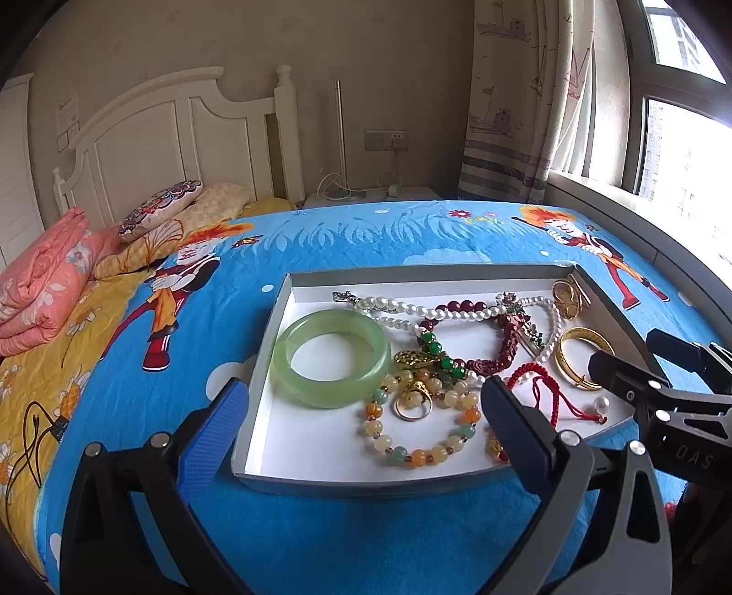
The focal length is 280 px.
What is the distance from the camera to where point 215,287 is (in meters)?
0.282

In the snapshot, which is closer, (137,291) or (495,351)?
(495,351)

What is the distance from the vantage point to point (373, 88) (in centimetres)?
86.5

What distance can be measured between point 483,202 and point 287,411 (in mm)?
491

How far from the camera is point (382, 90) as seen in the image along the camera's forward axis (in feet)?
2.866

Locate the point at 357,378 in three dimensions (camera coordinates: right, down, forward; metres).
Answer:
(-0.004, 0.044, 0.158)

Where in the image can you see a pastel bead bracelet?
[411, 451]

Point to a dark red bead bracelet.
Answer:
(503, 356)

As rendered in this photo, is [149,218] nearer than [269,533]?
No

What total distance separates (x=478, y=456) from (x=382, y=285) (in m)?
0.157

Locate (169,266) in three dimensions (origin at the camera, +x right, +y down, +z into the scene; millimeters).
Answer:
(-281, -51, 333)

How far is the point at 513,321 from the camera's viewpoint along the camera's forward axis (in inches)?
8.16

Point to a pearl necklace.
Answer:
(411, 311)

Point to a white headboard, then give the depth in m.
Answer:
[160, 137], 0.821 m

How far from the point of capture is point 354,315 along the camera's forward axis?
205mm

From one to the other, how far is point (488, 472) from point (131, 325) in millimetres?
345

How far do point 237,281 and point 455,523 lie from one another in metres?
0.295

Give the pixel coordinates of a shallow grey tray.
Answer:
(261, 366)

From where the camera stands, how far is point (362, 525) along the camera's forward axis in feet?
0.355

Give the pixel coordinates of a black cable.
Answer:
(31, 434)

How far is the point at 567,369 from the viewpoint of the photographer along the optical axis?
6.47 inches

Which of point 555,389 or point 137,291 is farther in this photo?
point 137,291

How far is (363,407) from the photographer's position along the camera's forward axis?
162 mm
